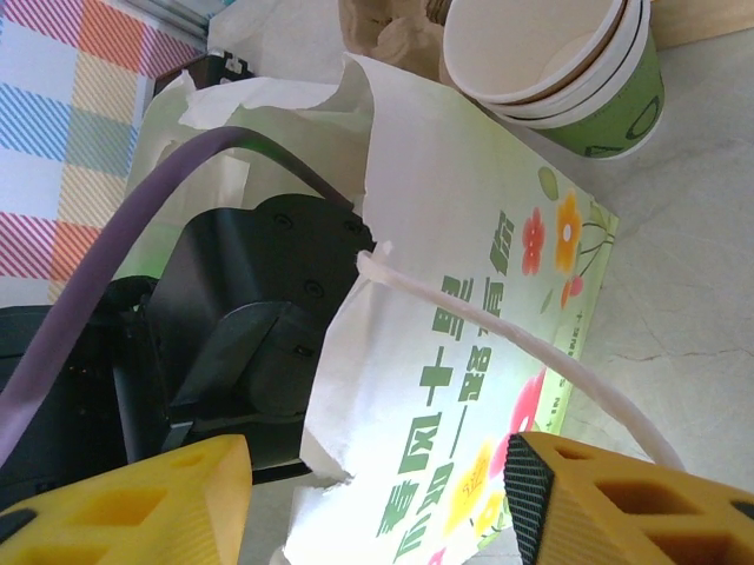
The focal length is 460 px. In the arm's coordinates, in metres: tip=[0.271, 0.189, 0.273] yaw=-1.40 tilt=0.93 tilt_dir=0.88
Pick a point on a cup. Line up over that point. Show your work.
Cup: pixel (514, 52)
Spot straight below the gripper: (654, 398)
Error right in the image ≈ -0.030 m
Error up in the image ≈ 0.201 m
Image right, in the arm's axes = (cos(yaw), sin(yaw)) = (cos(-1.40), sin(-1.40)) = (0.170, -0.985)
Image up, in the arm's axes = (-sin(yaw), cos(yaw)) = (0.985, 0.170)
Move = error right * image right + error up * image up = -0.030 * (0.170, -0.985) + 0.201 * (0.985, 0.170) = (0.193, 0.064) m
New position = tip + move = (0.271, 0.189) + (0.193, 0.064) = (0.464, 0.253) m
Length of the move = sqrt(0.193^2 + 0.064^2) = 0.203 m
Lined up before moving (within 0.02 m)? 0.203 >= 0.02, so no
